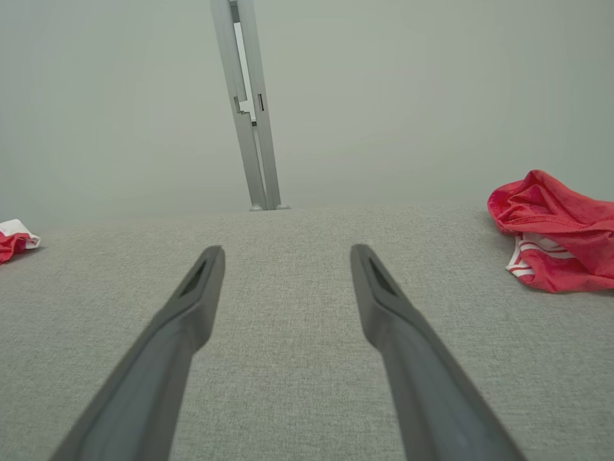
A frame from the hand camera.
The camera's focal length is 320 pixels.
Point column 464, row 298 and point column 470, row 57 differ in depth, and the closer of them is point column 464, row 298.
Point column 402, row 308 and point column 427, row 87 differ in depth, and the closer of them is point column 402, row 308.
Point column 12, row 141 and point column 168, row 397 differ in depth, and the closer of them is point column 168, row 397.
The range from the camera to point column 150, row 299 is 0.31 m.
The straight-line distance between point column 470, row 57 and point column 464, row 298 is 0.54 m.
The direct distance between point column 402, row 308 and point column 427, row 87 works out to 0.67 m.
